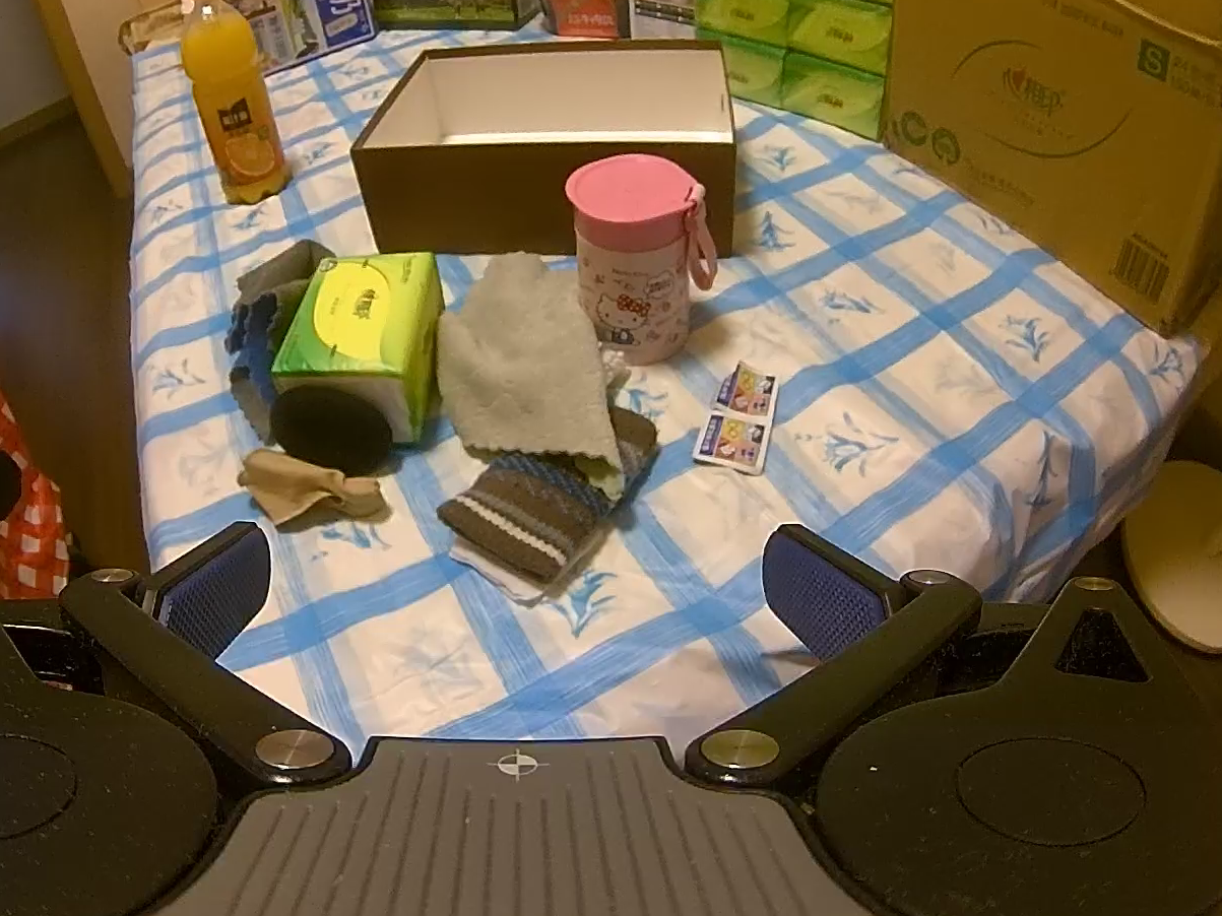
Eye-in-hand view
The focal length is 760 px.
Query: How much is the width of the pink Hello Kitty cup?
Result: 4.0 inches
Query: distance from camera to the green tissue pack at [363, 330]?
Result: 20.8 inches
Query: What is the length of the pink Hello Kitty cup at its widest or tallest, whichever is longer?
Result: 6.3 inches
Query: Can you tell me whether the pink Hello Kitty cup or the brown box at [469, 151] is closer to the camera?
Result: The pink Hello Kitty cup
